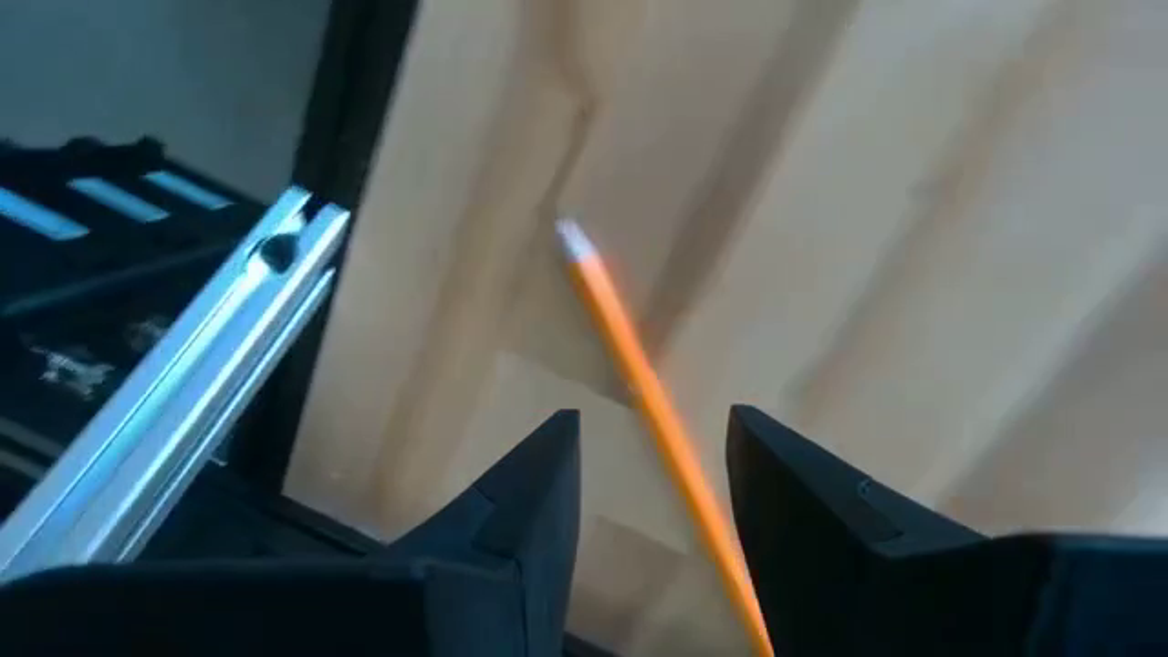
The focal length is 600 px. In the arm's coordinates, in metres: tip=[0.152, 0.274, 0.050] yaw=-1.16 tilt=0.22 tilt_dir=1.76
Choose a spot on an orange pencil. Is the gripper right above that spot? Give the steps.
Orange pencil: pixel (594, 281)
Where the gripper would land: (675, 354)
Offset right in the picture ≈ -0.019 m
Offset up in the picture ≈ 0.018 m
Picture right, in the arm's axes = (cos(yaw), sin(yaw)) = (cos(-1.16), sin(-1.16)) = (0.399, -0.917)
Picture up, in the arm's axes = (-sin(yaw), cos(yaw)) = (0.917, 0.399)
Move = offset right × picture right + offset up × picture up = -0.019 × (0.399, -0.917) + 0.018 × (0.917, 0.399) = (0.009, 0.025) m
New position = tip + move = (0.152, 0.274) + (0.009, 0.025) = (0.161, 0.299) m
Distance to move = √(0.009² + 0.025²) = 0.027 m
Lined up (within 0.02 m)? 0.027 ≥ 0.02, so no
